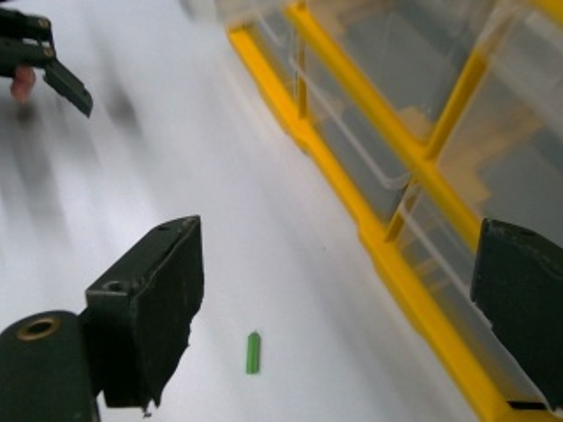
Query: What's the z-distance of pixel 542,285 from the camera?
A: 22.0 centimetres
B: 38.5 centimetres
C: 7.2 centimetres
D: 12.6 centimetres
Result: C
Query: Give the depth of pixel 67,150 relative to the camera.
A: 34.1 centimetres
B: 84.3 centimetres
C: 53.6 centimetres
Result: A
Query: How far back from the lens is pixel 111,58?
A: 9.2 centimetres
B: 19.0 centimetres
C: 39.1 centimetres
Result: C
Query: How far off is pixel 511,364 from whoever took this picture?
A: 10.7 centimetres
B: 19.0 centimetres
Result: B
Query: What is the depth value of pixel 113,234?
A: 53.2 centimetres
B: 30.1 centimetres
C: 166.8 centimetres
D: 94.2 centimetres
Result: B
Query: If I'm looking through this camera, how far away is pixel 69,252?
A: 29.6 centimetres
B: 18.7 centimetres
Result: A
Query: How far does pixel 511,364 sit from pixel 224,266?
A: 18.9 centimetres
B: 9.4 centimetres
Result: A
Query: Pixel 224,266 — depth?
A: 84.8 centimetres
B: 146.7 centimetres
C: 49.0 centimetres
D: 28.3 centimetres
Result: D
